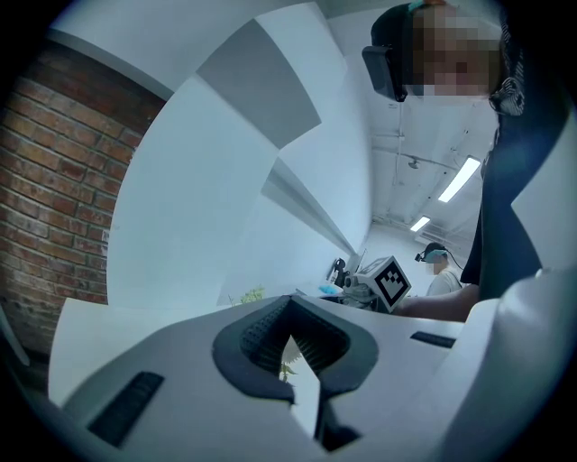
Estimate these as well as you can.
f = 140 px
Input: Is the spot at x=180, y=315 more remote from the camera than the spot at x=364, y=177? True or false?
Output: false
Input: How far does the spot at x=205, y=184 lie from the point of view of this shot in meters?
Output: 0.346
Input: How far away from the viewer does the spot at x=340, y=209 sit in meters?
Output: 1.372
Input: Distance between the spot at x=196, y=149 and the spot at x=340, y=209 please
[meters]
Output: 1.336
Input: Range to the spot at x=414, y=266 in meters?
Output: 3.395
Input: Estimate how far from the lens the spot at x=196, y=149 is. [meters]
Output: 0.293
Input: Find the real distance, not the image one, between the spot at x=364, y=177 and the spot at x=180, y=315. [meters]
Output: 2.489
